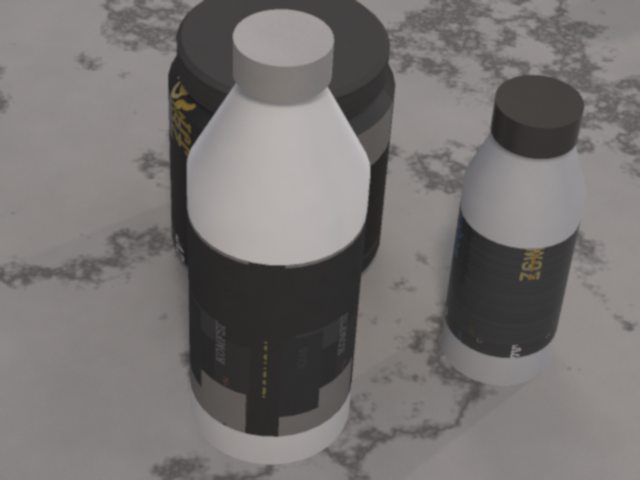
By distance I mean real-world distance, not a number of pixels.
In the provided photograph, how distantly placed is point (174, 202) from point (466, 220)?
0.408 feet

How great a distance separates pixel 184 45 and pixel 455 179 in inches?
6.31

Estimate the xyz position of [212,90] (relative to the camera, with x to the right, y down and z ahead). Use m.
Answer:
(-0.038, -0.053, 0.533)

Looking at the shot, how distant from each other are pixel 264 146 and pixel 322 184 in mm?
22

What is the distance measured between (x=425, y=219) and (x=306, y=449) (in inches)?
5.57

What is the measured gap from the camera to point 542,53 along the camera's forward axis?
2.401ft

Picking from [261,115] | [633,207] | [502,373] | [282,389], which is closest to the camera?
[261,115]

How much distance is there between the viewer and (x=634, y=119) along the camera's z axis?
0.695 m

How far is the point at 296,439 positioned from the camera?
20.71 inches

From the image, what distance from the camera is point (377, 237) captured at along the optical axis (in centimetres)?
60.2

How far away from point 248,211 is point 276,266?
22 millimetres

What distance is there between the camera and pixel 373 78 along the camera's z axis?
54.1cm

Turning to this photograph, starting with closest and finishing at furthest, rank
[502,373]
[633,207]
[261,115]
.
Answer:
[261,115], [502,373], [633,207]

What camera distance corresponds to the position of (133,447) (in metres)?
0.535

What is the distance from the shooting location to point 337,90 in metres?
0.532

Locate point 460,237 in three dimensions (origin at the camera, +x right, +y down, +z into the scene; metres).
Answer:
(0.050, -0.001, 0.538)

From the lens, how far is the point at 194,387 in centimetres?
53.2

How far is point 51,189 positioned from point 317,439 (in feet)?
0.593

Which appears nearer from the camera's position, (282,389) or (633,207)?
(282,389)

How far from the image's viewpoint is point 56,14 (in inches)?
29.02

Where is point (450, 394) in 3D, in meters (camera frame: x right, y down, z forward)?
(0.049, 0.058, 0.562)
